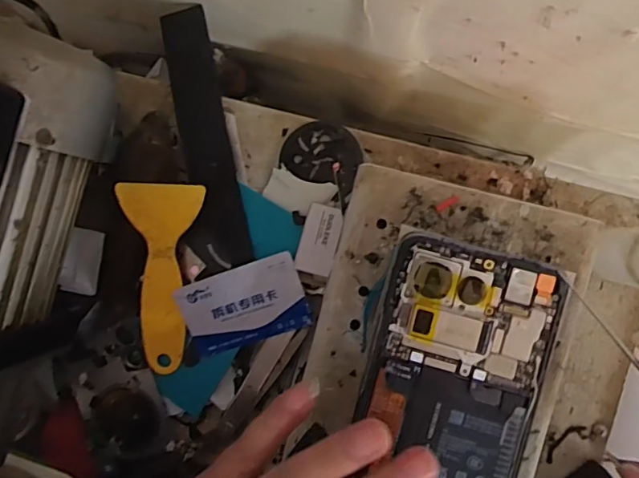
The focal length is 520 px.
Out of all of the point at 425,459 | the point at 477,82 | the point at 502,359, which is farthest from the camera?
the point at 477,82

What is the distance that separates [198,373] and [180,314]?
0.045 m

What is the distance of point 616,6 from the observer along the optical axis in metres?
0.247

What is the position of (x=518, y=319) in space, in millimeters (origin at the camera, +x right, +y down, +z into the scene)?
(86, 35, 222)

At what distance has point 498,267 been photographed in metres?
0.224

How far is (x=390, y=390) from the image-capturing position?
0.754 feet

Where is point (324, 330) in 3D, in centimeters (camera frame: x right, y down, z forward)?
(0.3, 5.3, 29.6)

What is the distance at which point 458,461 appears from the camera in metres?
0.226

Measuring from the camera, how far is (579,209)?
352 mm

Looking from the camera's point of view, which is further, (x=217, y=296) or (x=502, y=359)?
(x=217, y=296)

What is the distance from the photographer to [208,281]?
35.5 cm

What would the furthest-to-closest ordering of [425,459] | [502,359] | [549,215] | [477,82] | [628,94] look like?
[477,82] > [628,94] > [549,215] > [502,359] > [425,459]

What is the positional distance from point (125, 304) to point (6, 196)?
120 millimetres

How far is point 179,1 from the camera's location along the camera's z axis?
0.384 metres

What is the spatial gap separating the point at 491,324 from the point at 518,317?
1.3 cm

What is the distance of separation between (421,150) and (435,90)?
0.086 metres

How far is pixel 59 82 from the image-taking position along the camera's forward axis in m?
0.274

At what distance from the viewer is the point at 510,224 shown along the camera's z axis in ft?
0.924

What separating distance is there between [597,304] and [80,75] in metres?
0.352

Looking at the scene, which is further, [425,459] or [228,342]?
[228,342]

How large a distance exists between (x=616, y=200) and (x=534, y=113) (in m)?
0.101

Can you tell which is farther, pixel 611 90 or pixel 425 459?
pixel 611 90

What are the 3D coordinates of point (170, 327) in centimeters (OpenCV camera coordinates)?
(-10.4, 6.2, 36.3)
